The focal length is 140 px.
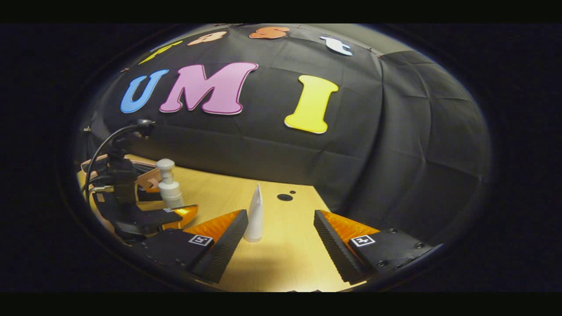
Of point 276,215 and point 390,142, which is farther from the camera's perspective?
point 390,142

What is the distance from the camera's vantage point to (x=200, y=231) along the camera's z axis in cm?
8.3

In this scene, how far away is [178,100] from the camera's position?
38.3cm

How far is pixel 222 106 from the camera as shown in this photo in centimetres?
42.6

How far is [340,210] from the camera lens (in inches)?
25.71

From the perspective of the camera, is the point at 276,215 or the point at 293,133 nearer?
the point at 276,215

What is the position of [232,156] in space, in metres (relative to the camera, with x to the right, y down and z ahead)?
(-0.187, -0.022, 0.508)

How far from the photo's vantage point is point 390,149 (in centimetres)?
51.5

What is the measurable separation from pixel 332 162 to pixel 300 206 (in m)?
0.261

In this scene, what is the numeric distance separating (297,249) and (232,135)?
447 millimetres

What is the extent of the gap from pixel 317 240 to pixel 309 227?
54 mm

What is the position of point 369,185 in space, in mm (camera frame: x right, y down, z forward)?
(424, 133, 566)

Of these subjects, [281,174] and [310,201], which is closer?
[310,201]

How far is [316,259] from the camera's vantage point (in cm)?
21.7

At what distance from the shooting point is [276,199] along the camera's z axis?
1.474 feet

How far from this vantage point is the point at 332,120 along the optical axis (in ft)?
1.662

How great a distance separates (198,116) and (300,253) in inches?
22.37
